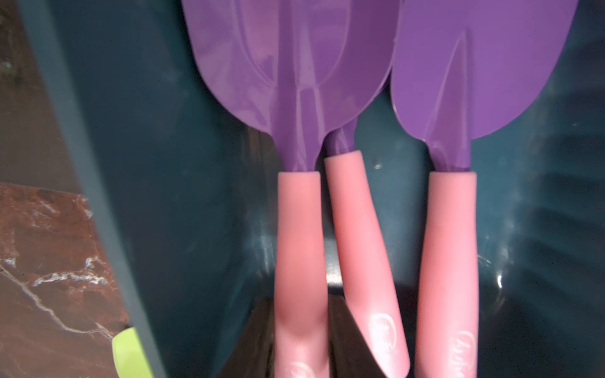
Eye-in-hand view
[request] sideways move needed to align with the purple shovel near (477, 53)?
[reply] It comes to 6.8 cm right.
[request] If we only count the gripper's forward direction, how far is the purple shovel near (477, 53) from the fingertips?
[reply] Estimated 3.3 cm.
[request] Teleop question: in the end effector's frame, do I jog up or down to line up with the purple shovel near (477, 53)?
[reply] Go up.
